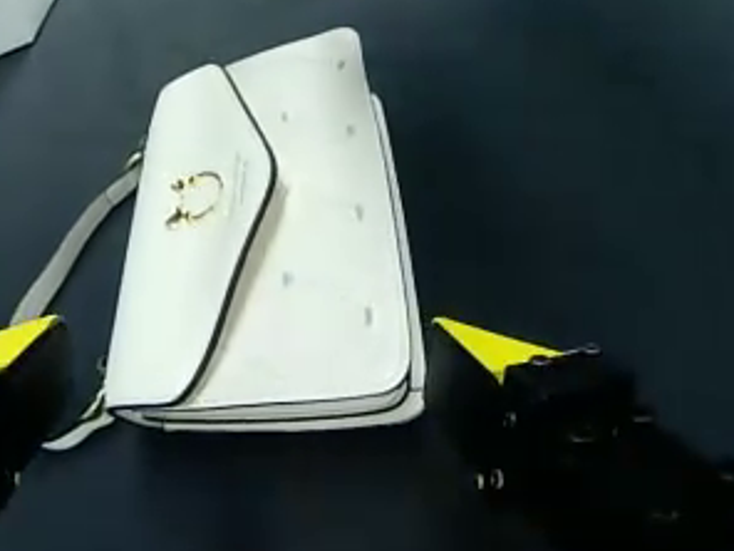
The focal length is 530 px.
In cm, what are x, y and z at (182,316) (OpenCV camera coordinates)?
(-7.7, 1.9, 21.4)

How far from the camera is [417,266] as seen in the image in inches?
10.81

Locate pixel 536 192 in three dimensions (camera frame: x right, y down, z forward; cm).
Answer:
(9.6, -4.1, 28.2)

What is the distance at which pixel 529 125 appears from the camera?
30.2cm

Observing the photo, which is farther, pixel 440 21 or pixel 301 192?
pixel 440 21

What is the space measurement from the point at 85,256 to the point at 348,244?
0.641 ft

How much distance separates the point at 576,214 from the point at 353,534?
0.193 meters

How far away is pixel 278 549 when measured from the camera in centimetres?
21.9

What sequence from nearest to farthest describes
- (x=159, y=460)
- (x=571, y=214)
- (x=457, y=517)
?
(x=457, y=517) → (x=159, y=460) → (x=571, y=214)

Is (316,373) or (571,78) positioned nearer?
(316,373)

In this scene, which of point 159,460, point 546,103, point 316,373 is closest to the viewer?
point 316,373

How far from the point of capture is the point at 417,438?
0.773ft

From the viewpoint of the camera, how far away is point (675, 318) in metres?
0.237

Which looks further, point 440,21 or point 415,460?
point 440,21

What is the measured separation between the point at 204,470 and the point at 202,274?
100 millimetres

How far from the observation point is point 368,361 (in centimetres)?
19.4

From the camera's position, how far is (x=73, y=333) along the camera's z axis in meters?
0.282

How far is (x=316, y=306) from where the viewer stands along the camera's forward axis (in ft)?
0.682

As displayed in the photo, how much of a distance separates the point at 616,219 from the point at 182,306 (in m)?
0.225

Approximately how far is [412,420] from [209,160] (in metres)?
0.163

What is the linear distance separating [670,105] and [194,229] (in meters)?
0.298

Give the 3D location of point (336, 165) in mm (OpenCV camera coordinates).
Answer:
(-14, -51, 239)

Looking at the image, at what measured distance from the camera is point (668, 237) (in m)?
0.256
